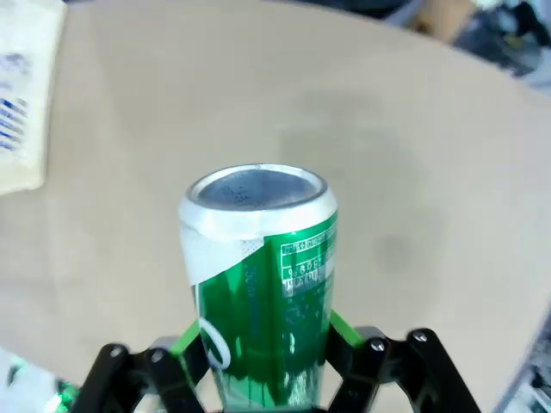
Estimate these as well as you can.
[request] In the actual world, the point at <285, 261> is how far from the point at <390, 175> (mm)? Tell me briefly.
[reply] They're about 280 millimetres apart.
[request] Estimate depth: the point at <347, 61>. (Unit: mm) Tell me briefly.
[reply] That's 300 millimetres.
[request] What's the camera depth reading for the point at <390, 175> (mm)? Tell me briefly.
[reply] I'd estimate 325 millimetres.
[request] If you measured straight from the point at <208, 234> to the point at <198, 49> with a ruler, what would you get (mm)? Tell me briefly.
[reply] Approximately 294 millimetres.
